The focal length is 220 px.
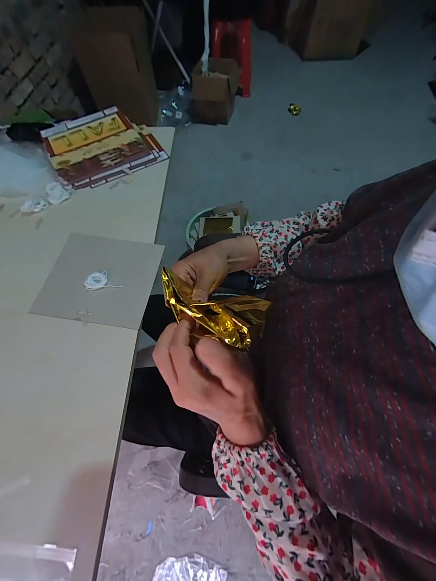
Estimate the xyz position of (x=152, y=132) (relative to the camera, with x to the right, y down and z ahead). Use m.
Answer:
(-0.171, -0.409, 0.570)

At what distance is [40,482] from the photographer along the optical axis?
0.277 meters

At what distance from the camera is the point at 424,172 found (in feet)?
0.726

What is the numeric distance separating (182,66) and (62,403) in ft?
8.660

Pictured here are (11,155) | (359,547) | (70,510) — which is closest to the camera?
(359,547)

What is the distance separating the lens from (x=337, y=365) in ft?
0.708

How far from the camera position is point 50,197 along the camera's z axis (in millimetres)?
469

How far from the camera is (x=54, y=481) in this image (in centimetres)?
27.7

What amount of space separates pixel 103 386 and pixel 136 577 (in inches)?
42.29

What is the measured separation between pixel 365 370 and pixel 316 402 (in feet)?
0.186

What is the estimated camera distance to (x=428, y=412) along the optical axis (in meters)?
0.150

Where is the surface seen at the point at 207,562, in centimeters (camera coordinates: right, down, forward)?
(-4.1, 103.2, 83.3)

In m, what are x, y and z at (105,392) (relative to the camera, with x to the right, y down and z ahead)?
(-0.160, 0.146, 0.314)

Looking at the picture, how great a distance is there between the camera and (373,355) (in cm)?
19.2

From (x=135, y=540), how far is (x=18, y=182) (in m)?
1.280

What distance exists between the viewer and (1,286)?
0.379m

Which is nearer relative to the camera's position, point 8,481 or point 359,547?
point 359,547

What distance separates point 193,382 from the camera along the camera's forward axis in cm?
18.9

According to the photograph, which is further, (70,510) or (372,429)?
(70,510)

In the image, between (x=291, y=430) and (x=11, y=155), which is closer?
(x=291, y=430)

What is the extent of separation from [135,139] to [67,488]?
2.052 feet

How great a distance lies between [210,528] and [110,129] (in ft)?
4.498

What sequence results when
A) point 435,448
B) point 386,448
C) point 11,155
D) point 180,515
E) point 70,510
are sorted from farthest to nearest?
1. point 180,515
2. point 11,155
3. point 70,510
4. point 386,448
5. point 435,448
